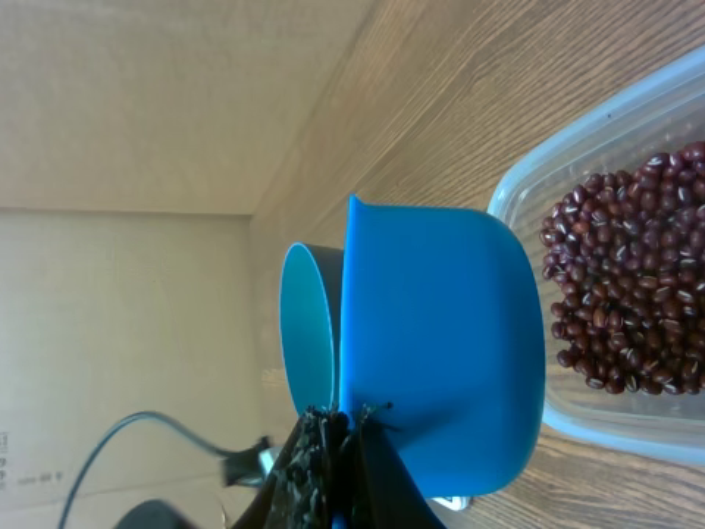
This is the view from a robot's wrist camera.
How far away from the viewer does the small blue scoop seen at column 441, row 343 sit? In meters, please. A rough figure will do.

0.10

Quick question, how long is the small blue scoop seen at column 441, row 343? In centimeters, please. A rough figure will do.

7

